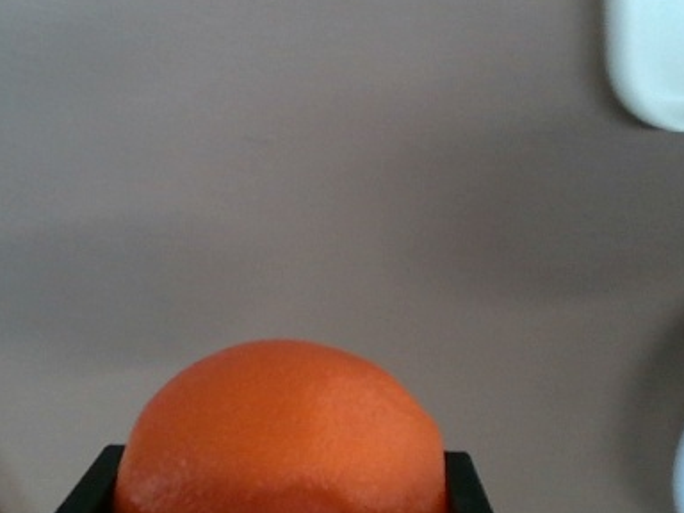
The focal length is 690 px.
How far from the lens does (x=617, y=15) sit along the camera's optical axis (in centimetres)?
25.0

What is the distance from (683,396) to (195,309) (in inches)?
9.43

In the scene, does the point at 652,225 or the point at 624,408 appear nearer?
the point at 652,225

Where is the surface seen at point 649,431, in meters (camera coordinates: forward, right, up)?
(0.351, 0.155, -0.088)

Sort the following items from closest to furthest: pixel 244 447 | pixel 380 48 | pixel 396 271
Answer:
pixel 244 447, pixel 380 48, pixel 396 271

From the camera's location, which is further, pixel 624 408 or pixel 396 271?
pixel 624 408

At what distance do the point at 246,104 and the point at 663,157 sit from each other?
0.169m

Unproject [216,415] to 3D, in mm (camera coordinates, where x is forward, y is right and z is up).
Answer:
(131, -24, -30)

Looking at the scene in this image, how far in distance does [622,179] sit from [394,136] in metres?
0.096

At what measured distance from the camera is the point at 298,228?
296mm

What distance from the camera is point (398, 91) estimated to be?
0.877ft

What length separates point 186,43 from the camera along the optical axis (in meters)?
0.258

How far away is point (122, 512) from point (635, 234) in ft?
0.794

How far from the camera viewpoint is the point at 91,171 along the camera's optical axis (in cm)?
28.3

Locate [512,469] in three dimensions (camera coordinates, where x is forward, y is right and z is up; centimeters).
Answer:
(36.3, 8.8, -11.1)

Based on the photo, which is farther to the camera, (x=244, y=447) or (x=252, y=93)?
(x=252, y=93)

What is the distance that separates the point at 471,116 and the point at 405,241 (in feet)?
0.198

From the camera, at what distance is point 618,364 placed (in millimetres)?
330

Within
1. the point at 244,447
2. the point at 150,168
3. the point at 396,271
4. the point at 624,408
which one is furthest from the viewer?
the point at 624,408

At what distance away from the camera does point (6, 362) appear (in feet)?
1.084

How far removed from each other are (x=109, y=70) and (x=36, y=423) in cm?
19.0

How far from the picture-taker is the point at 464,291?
0.311m

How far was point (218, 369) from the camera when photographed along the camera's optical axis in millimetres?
141
